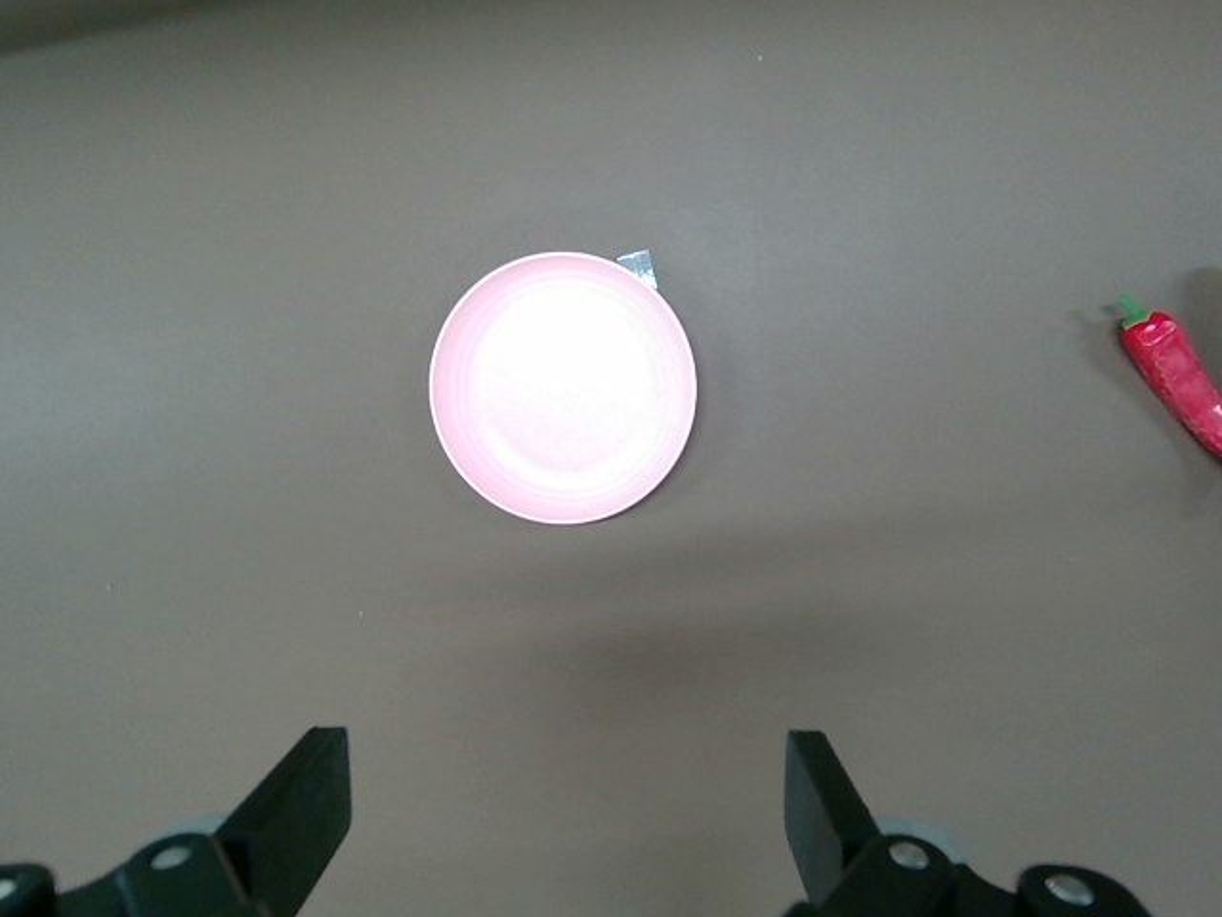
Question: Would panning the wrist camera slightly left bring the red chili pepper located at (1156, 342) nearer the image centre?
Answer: no

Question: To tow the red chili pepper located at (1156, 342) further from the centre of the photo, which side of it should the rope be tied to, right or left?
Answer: right

